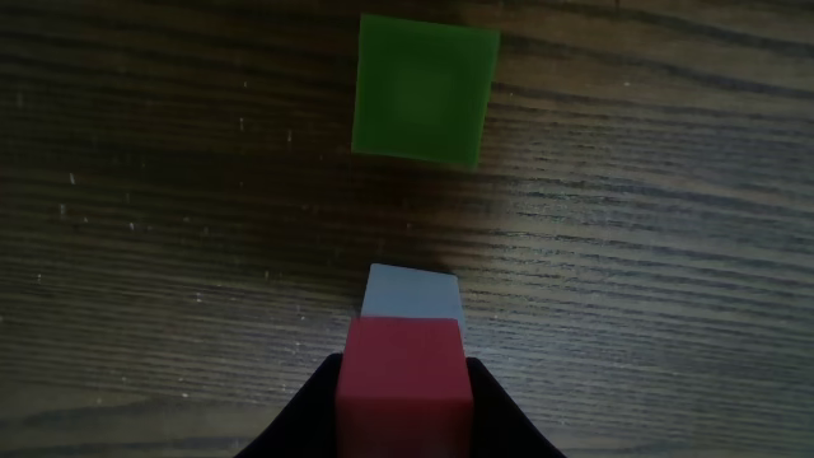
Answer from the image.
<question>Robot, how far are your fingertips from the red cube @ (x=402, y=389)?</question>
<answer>About 0.023 m straight-line.</answer>
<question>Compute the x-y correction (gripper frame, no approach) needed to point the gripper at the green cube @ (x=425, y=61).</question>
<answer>Shift 0.004 m right and 0.069 m up.</answer>
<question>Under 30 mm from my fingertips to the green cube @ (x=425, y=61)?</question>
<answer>No</answer>
